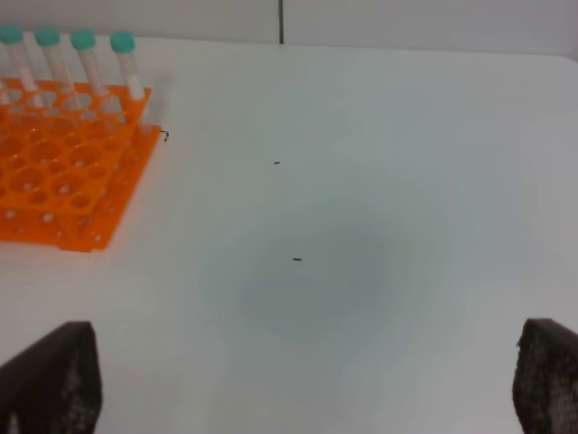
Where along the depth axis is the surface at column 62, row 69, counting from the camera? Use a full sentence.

The camera sees the surface at column 62, row 69 at a depth of 20.2in.

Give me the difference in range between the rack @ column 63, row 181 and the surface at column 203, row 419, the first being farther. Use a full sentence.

The rack @ column 63, row 181 is more remote from the camera than the surface at column 203, row 419 by 3.5in.

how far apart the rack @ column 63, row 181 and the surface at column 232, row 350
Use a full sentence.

The rack @ column 63, row 181 and the surface at column 232, row 350 sit about 8.1in from each other.

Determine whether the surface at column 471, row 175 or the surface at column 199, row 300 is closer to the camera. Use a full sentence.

Looking at the surface at column 471, row 175 and the surface at column 199, row 300, the camera sits closer to the surface at column 199, row 300.

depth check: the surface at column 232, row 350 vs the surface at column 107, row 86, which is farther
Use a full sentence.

Between the surface at column 232, row 350 and the surface at column 107, row 86, the greater distance from the camera belongs to the surface at column 107, row 86.

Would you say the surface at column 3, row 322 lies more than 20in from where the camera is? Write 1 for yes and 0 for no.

0

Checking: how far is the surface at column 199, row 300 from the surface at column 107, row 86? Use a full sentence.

The distance separating the surface at column 199, row 300 and the surface at column 107, row 86 is roughly 9.1in.

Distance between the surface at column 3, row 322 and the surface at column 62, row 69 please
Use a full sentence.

The straight-line distance between the surface at column 3, row 322 and the surface at column 62, row 69 is 9.2in.

